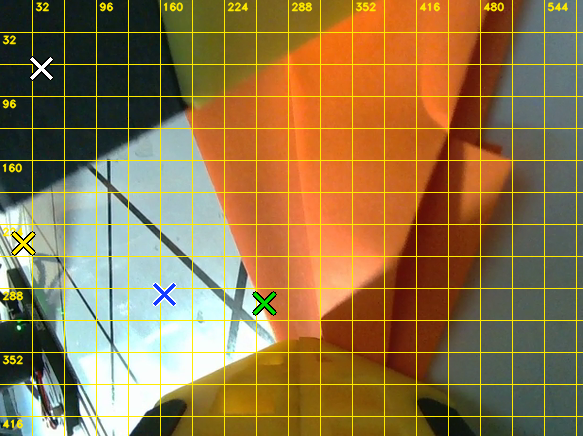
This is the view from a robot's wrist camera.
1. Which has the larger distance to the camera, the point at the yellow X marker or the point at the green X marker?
The point at the yellow X marker
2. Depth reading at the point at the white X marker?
~1.6 inches
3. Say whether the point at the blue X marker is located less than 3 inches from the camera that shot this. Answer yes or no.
No
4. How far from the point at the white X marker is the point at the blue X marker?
~4.8 inches
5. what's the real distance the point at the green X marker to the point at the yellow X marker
~14.6 inches
